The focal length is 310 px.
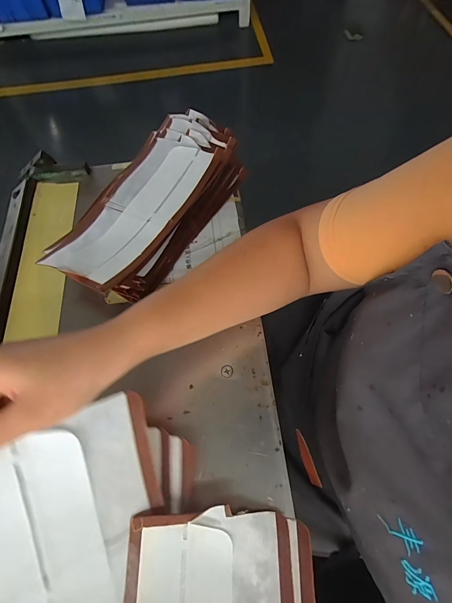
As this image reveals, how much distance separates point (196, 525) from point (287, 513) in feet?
0.253

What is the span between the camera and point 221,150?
37.9 centimetres

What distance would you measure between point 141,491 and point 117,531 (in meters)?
0.029

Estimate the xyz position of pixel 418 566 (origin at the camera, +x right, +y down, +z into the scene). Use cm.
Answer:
(11.0, 15.2, 17.6)

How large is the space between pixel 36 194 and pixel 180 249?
8.99 inches

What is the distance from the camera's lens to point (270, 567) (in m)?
0.244

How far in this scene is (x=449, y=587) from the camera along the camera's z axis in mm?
162

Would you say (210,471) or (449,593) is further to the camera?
(210,471)

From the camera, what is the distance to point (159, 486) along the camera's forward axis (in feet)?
0.842

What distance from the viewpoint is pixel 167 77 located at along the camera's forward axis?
2030 mm

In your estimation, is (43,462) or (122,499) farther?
(122,499)

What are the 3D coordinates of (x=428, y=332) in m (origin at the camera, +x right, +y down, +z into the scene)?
(0.118, 0.018, 0.178)

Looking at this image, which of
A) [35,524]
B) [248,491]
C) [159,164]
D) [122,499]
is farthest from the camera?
[159,164]

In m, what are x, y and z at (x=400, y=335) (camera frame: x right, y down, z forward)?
(0.112, 0.022, 0.196)

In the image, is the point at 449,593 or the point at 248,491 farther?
the point at 248,491

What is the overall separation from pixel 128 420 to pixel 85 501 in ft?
0.201

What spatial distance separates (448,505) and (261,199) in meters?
2.022

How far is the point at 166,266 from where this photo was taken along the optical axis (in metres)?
0.361

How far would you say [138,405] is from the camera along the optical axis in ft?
0.798

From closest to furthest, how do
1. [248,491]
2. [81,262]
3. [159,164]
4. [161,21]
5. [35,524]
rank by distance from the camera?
[35,524], [248,491], [81,262], [159,164], [161,21]

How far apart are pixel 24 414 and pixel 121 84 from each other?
2.533m

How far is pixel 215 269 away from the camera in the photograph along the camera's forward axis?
26.8 cm

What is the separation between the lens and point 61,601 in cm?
20.9
